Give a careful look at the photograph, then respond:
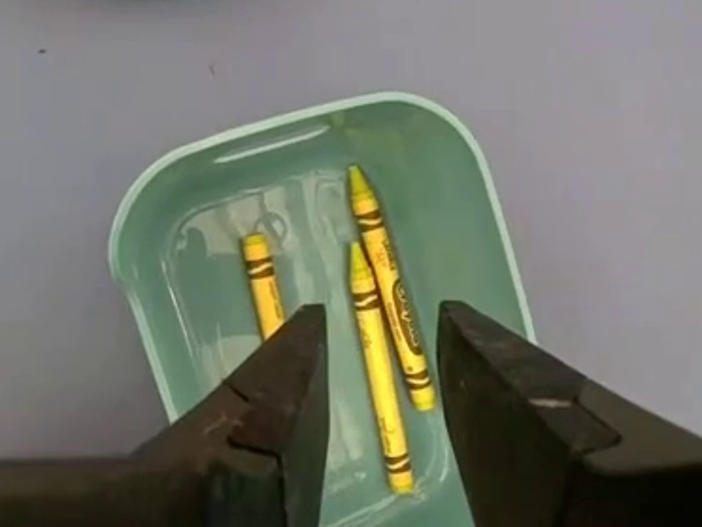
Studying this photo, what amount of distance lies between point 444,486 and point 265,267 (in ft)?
0.340

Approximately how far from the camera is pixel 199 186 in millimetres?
196

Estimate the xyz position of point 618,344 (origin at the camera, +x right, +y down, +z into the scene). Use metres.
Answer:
(0.110, 0.033, 0.260)

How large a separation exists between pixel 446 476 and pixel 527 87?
15.1 centimetres

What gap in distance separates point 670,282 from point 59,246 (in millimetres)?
241

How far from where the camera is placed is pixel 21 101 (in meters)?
0.185

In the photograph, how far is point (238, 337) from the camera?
8.11 inches

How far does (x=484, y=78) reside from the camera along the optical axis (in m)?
0.236

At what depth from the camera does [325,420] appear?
9.5cm

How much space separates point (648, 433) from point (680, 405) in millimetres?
236

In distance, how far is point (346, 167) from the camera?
8.40 inches

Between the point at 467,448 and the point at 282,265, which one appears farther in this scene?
the point at 282,265

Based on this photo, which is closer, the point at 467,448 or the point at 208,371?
the point at 467,448

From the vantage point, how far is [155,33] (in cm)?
19.7

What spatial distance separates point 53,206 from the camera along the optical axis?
189 mm

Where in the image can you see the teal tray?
(144, 237)

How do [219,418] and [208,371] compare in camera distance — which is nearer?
[219,418]

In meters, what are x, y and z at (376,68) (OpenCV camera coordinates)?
(0.009, -0.071, 0.222)
